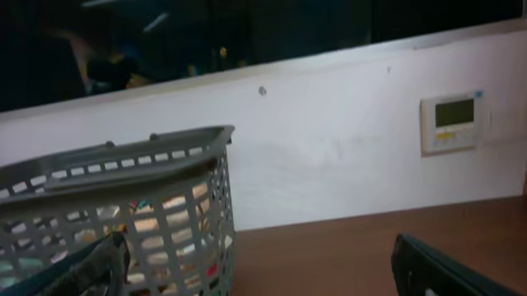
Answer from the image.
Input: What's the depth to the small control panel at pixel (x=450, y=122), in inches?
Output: Roughly 22.6 inches
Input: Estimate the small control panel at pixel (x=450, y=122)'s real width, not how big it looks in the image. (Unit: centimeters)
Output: Roughly 12.8 centimeters
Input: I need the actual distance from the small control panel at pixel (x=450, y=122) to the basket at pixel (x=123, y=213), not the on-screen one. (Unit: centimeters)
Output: Roughly 64.2 centimeters
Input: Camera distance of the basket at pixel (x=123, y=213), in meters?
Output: Roughly 0.286 meters
